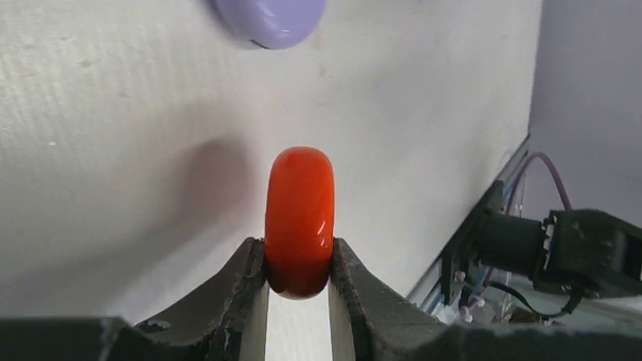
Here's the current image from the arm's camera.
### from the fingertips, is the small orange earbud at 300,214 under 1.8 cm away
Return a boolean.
false

